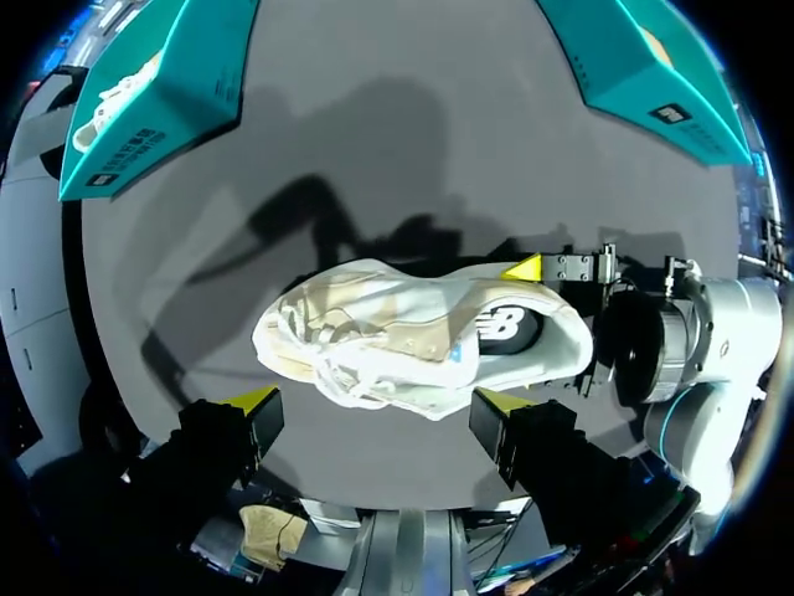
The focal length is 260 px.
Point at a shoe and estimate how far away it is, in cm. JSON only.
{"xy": [411, 342], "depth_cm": 16.3}
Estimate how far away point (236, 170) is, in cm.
23.7
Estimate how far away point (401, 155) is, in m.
0.221
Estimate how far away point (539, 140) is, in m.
0.200
